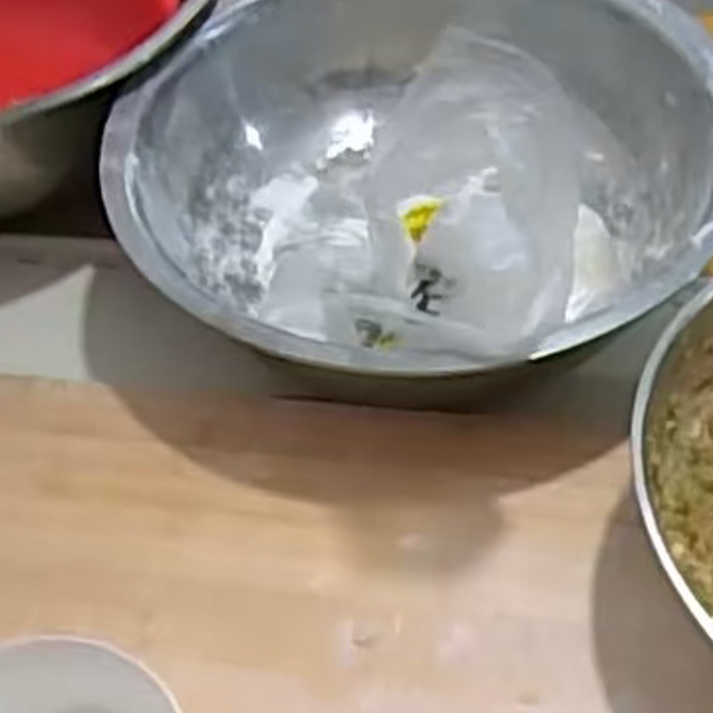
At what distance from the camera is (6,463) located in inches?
24.72

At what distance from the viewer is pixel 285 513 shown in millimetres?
591

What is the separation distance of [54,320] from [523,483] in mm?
302

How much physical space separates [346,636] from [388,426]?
12.6 cm

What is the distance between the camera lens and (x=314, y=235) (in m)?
0.76

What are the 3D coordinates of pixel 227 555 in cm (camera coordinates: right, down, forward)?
(-6.3, 9.6, 57.9)

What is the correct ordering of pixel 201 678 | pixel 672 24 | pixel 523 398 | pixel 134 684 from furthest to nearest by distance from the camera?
1. pixel 672 24
2. pixel 523 398
3. pixel 201 678
4. pixel 134 684

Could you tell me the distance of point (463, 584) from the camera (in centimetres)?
55.7

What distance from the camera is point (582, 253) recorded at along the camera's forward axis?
0.63m

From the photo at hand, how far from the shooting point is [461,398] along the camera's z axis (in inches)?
25.04

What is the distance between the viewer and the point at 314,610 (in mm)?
553

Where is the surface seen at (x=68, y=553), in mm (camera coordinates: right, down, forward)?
(-141, 96, 584)

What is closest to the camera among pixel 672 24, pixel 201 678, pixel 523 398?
pixel 201 678

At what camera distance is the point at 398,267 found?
0.58 m

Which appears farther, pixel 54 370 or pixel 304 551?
pixel 54 370

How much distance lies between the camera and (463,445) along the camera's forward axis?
61.8 centimetres

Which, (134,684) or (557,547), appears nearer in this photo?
(134,684)

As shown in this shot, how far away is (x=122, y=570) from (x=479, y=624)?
17.4cm

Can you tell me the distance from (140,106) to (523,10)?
244 mm

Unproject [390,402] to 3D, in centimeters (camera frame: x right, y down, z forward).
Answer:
(1.8, 2.5, 63.6)

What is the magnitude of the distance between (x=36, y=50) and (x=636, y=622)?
2.022ft

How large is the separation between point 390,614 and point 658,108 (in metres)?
0.35
